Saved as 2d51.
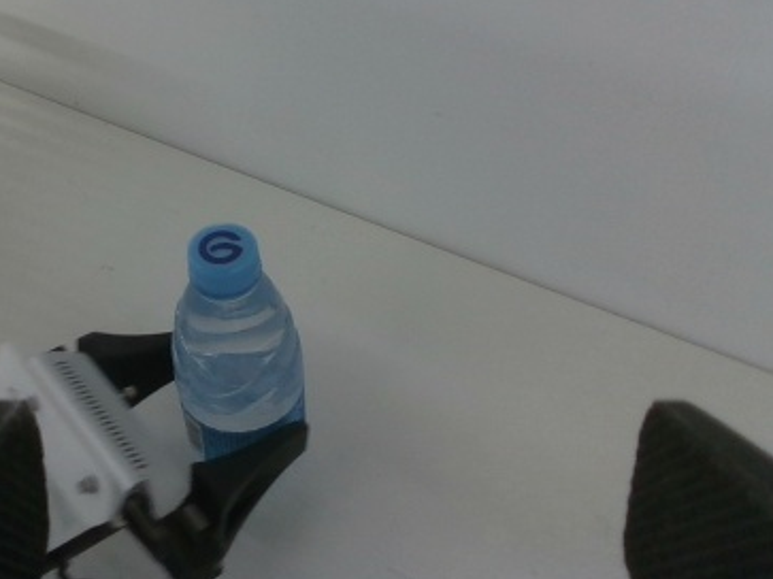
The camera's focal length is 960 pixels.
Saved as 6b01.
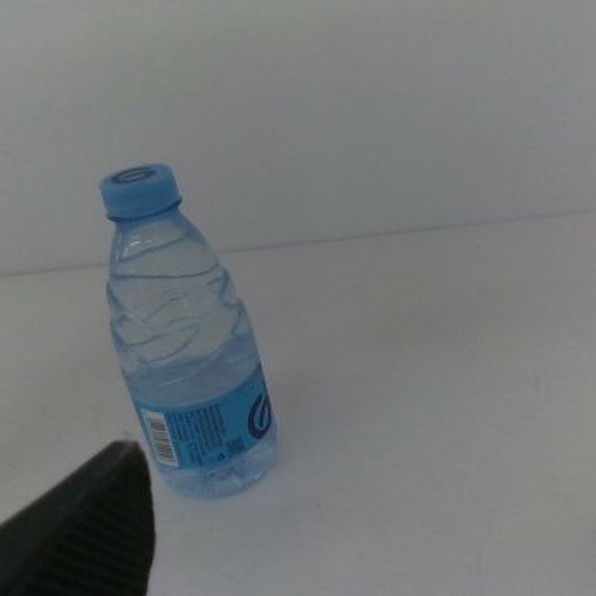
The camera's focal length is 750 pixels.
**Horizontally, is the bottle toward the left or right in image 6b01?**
left

